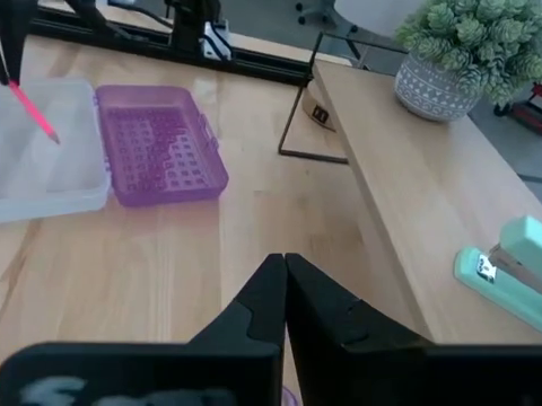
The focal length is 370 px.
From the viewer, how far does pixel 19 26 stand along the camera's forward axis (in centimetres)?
33.0

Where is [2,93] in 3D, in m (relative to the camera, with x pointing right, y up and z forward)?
(-0.332, 0.136, 0.427)

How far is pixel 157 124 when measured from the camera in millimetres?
504

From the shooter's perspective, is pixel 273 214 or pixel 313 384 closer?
pixel 313 384

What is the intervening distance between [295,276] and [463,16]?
35.9 centimetres

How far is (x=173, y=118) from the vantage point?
523mm

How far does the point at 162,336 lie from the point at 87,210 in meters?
0.155

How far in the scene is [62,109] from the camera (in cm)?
46.4

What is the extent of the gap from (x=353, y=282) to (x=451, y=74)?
0.776 ft

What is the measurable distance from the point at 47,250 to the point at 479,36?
1.466 feet

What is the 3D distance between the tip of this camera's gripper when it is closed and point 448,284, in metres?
0.189

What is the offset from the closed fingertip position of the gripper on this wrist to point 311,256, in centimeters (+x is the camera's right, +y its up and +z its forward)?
(4.2, -4.3, 31.8)

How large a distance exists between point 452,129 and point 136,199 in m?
0.363

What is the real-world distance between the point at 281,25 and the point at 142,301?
9.854ft

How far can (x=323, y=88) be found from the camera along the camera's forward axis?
419mm

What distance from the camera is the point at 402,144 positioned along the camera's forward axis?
37.1 cm

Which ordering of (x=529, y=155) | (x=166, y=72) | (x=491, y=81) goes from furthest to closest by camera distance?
(x=529, y=155) → (x=166, y=72) → (x=491, y=81)

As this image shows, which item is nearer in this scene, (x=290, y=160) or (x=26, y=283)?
(x=26, y=283)

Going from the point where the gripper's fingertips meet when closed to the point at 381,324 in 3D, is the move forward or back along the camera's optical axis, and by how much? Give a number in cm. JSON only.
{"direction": "back", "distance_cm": 4.4}

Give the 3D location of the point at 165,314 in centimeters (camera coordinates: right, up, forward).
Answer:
(-9.7, -10.2, 32.8)

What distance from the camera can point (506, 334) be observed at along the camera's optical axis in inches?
9.34

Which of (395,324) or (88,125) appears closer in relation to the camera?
(395,324)

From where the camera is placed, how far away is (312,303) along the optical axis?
0.242 ft

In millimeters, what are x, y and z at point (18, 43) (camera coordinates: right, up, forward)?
(-245, 155, 335)

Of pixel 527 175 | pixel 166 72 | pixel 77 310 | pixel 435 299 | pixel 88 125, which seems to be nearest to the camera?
pixel 435 299

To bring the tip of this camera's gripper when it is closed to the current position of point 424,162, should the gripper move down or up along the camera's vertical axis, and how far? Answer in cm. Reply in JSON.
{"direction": "up", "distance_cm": 5.7}

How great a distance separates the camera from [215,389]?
36 millimetres
